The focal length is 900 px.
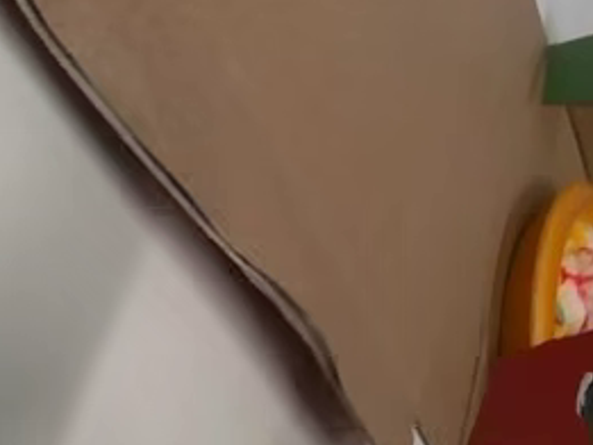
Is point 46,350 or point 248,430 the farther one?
point 248,430

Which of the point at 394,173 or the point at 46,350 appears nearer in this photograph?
the point at 46,350

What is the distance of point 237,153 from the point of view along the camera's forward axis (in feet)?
0.533

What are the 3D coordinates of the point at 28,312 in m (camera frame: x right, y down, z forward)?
(-0.038, 0.013, 0.123)

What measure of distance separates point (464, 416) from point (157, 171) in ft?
0.563

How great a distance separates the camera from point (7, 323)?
0.119 metres

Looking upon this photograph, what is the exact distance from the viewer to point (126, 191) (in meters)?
0.143

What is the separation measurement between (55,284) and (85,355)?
1.2 centimetres

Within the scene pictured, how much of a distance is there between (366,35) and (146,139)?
10.3 cm

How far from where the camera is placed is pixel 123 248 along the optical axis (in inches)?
5.60

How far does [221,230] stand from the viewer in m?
0.154

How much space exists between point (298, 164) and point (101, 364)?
68 millimetres

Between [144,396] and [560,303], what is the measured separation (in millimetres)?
211

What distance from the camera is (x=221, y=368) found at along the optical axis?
16.5 cm

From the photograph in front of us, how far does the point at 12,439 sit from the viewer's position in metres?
0.118

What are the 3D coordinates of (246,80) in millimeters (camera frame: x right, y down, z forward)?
(-10, -26, 170)

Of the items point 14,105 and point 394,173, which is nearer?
point 14,105

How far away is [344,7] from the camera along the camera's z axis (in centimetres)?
21.6

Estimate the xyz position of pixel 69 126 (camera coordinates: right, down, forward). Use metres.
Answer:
(-0.034, -0.014, 0.133)

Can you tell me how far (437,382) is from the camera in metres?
0.259

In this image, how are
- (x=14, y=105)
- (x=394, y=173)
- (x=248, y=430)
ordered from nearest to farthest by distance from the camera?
(x=14, y=105), (x=248, y=430), (x=394, y=173)

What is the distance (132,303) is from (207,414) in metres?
0.030

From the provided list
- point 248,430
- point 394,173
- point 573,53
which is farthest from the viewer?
point 573,53
